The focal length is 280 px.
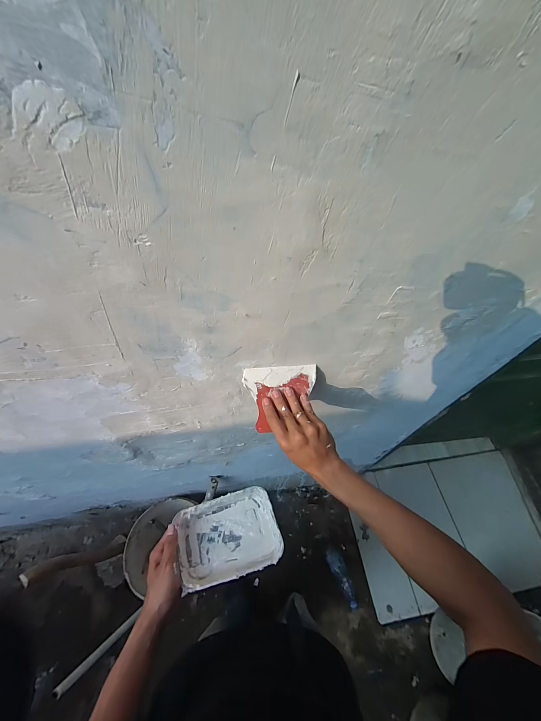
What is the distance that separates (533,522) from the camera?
5.085 feet

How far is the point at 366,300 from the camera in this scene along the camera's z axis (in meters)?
0.370

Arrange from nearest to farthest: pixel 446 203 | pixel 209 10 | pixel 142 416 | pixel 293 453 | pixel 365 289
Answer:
1. pixel 209 10
2. pixel 446 203
3. pixel 365 289
4. pixel 293 453
5. pixel 142 416

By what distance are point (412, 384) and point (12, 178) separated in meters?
0.692

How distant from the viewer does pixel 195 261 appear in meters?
0.282

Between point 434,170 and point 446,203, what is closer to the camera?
point 434,170

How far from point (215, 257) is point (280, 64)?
0.148 meters

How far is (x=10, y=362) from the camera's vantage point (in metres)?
0.357

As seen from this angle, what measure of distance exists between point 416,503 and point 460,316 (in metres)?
1.544

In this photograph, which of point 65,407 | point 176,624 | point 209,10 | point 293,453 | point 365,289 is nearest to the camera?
point 209,10

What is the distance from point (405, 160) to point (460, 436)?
6.196ft

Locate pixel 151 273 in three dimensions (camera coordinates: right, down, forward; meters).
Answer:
(-0.122, -0.088, 0.285)

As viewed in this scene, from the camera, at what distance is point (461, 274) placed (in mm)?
361

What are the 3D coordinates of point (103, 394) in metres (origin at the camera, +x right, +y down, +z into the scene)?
(-0.269, 0.055, 0.451)

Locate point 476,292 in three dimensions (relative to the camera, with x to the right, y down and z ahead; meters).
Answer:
(0.293, -0.097, 0.397)

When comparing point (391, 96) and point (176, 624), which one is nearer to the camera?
point (391, 96)

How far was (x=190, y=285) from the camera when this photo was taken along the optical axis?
304 mm

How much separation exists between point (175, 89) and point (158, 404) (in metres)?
0.437

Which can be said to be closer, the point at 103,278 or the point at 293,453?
the point at 103,278

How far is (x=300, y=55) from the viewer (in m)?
0.175

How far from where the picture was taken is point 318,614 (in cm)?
126.1

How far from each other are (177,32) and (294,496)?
65.42 inches

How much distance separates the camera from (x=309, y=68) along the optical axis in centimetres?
18.0
